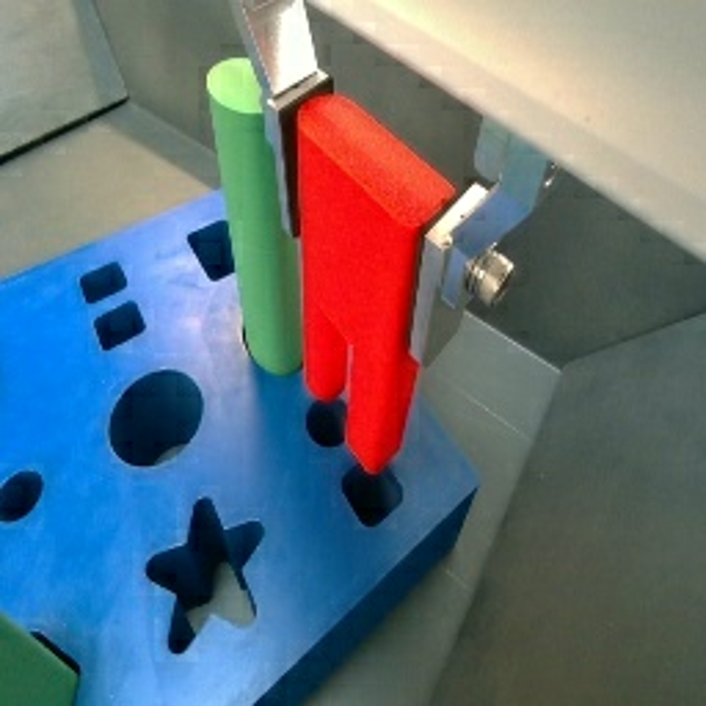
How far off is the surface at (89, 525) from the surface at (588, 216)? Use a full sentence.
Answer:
The distance of the surface at (588, 216) from the surface at (89, 525) is about 285 mm.
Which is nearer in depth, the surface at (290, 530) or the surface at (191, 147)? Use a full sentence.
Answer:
Comparing how far the surface at (290, 530) and the surface at (191, 147) are from the camera, the nearer is the surface at (290, 530).
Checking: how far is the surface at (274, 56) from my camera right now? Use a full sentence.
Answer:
The surface at (274, 56) appears at a camera distance of 117 mm.
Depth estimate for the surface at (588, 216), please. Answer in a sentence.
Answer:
The distance between the camera and the surface at (588, 216) comes out to 253 mm.
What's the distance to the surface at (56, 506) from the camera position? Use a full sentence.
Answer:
From the lens, the surface at (56, 506) is about 178 mm away.
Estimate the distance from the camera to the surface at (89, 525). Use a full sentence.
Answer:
The z-distance from the camera to the surface at (89, 525) is 174 mm.
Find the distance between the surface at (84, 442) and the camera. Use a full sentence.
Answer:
The z-distance from the camera to the surface at (84, 442) is 194 mm.
